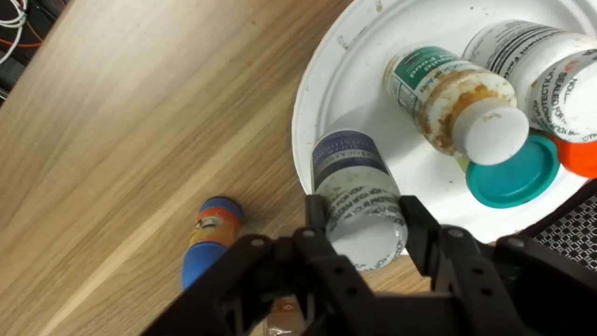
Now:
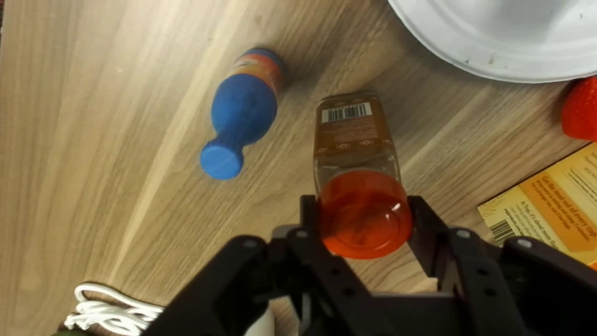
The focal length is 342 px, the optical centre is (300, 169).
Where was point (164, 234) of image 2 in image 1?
[95, 322]
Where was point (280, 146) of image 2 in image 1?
hidden
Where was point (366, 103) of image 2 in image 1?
hidden
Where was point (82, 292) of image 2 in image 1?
out of view
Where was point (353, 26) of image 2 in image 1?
[300, 195]
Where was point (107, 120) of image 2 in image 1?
[65, 226]
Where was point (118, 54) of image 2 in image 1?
[94, 181]
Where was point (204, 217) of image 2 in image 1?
[140, 311]
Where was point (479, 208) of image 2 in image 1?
hidden
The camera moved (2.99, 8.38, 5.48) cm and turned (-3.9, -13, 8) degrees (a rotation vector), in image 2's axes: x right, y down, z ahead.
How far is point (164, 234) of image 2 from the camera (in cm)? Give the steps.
In image 1: (95, 322)
Lens distortion: small
With the camera's turn undone = (95, 322) rotated by (3.9, 13, -8) degrees = (211, 301)
Disparity in y = 301 − 234 = 67 px
Pixels from centre = 301 − 169 = 132 px
Depth = (focal length × move down − pixels from centre × move ahead) ÷ disparity = (342 × 8.38 − 132 × 5.48) ÷ 67 = (2865.96 − 723.36) ÷ 67 = 2142.6 ÷ 67 = 32.0 cm
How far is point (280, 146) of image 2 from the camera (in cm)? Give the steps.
In image 1: hidden, so can't triangulate
Depth ≈ 25.7 cm
